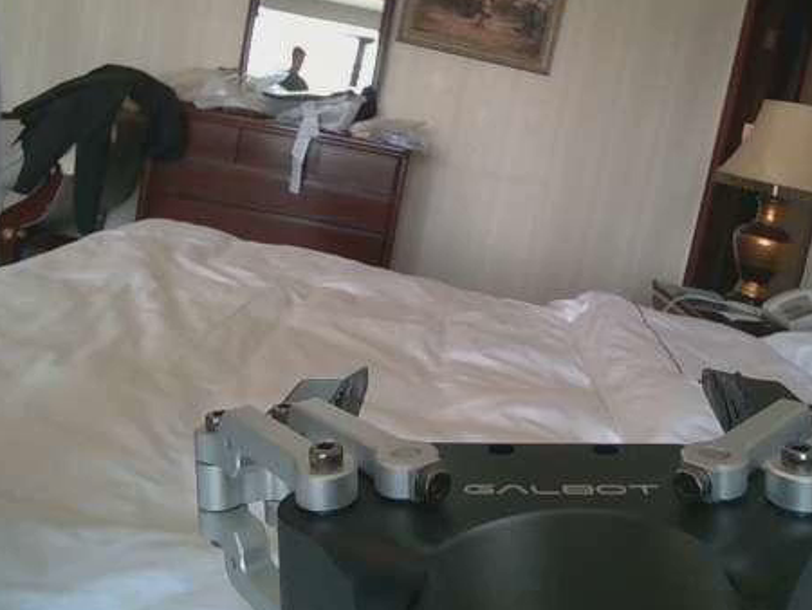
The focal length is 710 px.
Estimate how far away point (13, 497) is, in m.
0.60
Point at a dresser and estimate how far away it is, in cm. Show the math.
Pixel: (228, 186)
Endpoints: (171, 162), (399, 207)
Size in pixels = sqrt((399 - 171)**2 + (207 - 162)**2) = 232 px
Actual size ~ 105.0 cm
Distance from the camera = focal length * actual size / size in pixels = 710 * 105.0 / 232 = 321.3 cm
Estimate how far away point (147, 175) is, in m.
3.18
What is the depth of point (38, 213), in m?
2.88
